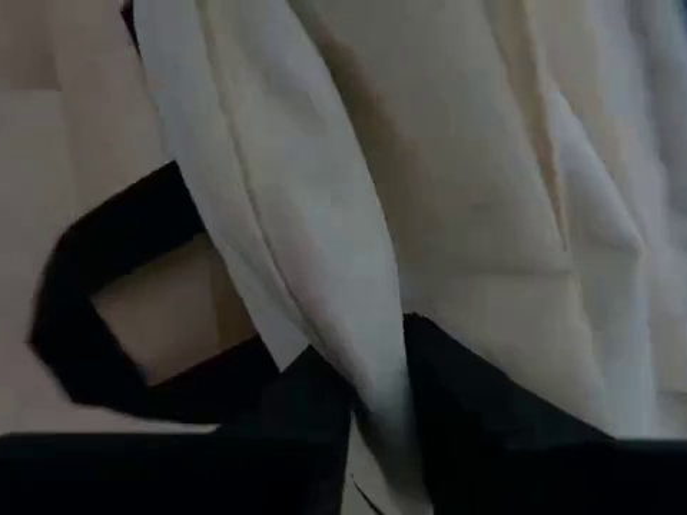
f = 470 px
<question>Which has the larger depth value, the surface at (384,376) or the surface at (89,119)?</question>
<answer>I think the surface at (89,119).</answer>
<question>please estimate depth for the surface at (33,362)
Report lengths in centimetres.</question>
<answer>About 18 cm from the camera.</answer>
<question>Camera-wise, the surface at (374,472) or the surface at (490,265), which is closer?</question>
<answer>The surface at (374,472) is nearer the lens.</answer>
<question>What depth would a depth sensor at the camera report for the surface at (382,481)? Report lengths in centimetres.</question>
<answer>The surface at (382,481) sits about 9 cm away.</answer>
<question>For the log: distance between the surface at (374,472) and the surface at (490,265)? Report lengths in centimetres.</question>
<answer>approx 8 cm</answer>
